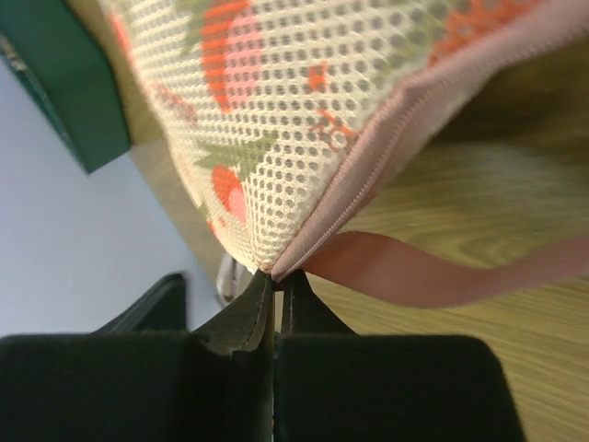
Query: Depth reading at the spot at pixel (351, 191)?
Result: 108 mm
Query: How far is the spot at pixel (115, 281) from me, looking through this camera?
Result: 707 mm
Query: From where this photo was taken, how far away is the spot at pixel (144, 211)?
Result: 728 mm
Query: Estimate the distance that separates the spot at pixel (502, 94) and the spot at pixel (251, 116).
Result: 81 mm
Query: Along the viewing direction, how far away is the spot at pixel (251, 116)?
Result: 119 mm
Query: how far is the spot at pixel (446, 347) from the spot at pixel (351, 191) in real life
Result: 78 mm
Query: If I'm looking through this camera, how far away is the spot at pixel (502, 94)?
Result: 115 mm
